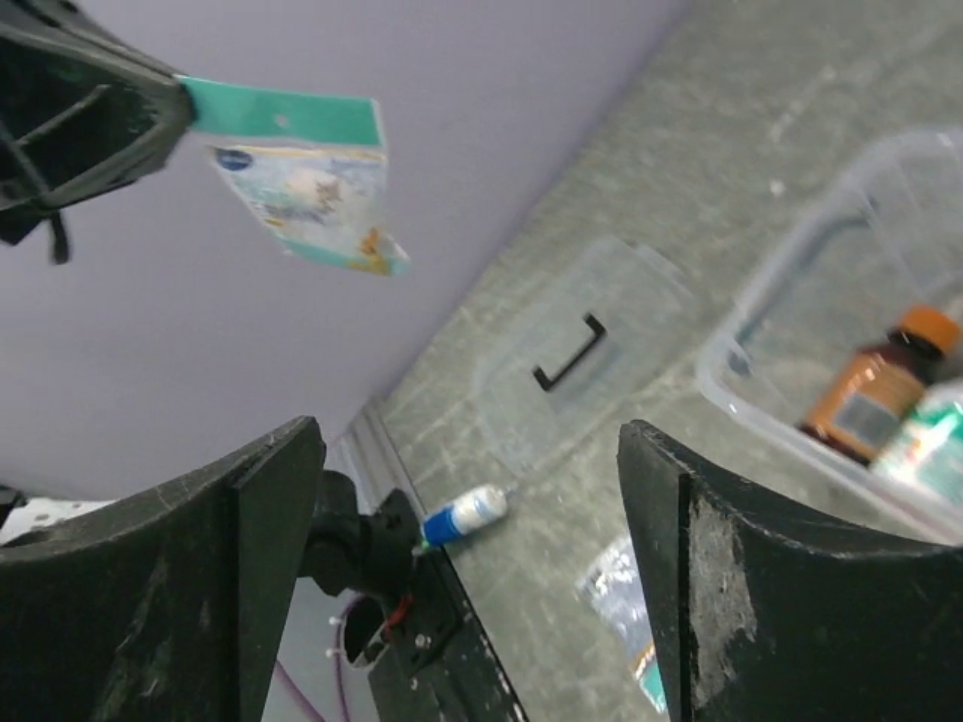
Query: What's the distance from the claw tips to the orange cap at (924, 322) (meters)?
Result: Approximately 0.291 meters.
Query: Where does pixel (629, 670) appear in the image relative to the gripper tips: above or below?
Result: Below.
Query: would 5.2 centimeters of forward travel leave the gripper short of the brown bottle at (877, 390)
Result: Yes.
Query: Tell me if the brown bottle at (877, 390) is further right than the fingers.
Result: Yes.
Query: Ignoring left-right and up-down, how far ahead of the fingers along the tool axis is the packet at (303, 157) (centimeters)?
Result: Approximately 11.4 centimeters.
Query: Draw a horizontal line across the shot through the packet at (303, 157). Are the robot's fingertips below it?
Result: Yes.
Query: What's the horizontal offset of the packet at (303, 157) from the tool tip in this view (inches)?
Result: Left: 2.7 inches.
